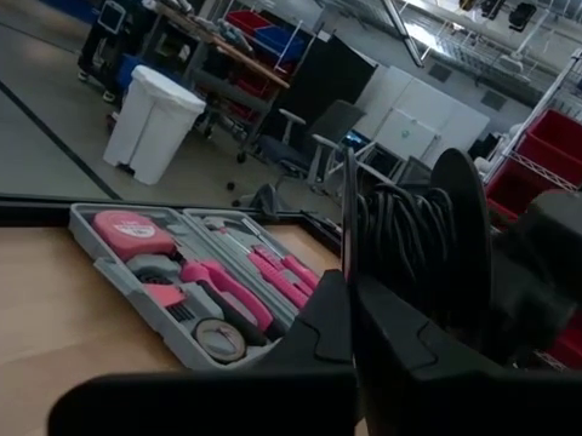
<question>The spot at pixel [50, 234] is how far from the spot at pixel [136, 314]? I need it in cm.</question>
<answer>About 10.5 centimetres</answer>
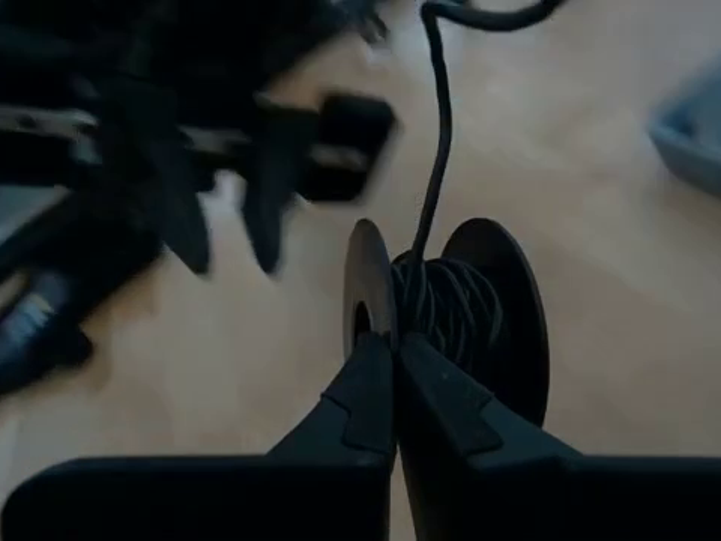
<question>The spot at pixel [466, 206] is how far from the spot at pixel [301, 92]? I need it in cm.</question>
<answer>About 27.2 centimetres</answer>
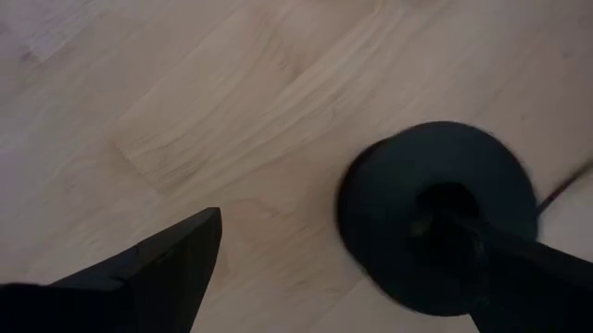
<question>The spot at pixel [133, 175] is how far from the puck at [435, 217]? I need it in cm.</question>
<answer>About 13.1 centimetres</answer>
